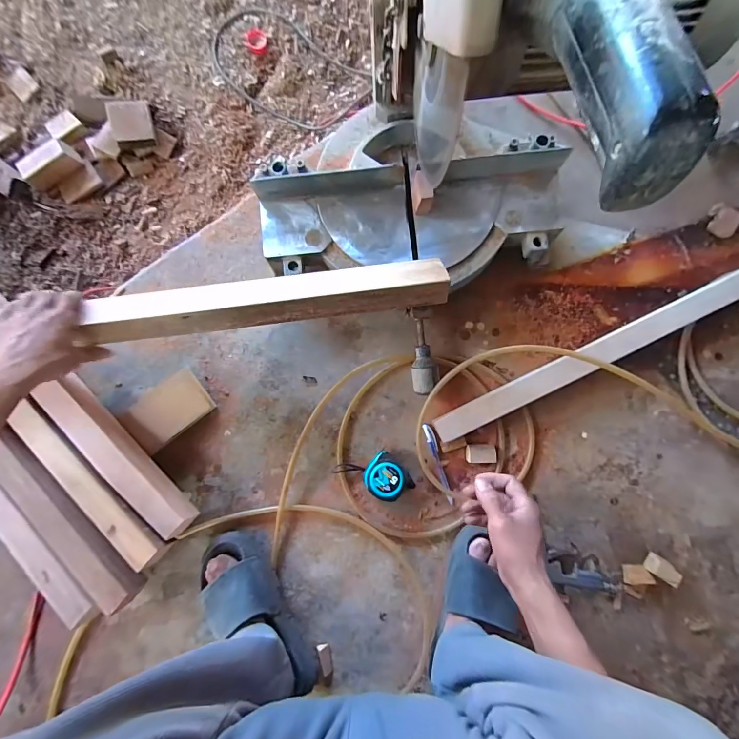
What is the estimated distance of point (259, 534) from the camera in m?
0.57

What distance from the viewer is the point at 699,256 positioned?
59.8 centimetres

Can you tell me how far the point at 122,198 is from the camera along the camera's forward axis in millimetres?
773

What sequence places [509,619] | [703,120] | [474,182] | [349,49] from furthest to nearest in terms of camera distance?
[349,49] → [474,182] → [509,619] → [703,120]

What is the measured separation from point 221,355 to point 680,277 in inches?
30.37

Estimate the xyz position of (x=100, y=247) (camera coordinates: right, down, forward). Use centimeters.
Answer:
(-57.0, -25.9, 75.8)

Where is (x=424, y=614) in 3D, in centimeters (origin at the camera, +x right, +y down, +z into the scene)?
(8.3, 36.8, 53.7)

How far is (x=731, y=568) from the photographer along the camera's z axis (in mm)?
552

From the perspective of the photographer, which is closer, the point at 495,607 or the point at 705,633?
the point at 495,607

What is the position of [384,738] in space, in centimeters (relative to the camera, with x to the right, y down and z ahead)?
(1.5, 36.6, 35.6)

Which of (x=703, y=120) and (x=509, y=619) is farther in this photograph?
(x=509, y=619)

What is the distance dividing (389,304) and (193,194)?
23.27 inches

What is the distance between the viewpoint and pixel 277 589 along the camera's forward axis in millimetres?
543

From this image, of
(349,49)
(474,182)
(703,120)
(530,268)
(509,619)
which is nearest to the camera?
(703,120)

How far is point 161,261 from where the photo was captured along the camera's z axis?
61.1 centimetres

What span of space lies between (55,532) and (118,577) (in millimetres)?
121

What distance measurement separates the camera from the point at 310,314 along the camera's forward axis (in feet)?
1.67

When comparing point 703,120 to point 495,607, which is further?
point 495,607

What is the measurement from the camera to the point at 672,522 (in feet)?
1.83

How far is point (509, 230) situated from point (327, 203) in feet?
0.90

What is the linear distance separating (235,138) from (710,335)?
0.99 meters

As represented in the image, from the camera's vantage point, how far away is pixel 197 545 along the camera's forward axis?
1.856 ft

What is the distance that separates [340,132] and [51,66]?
2.520 feet
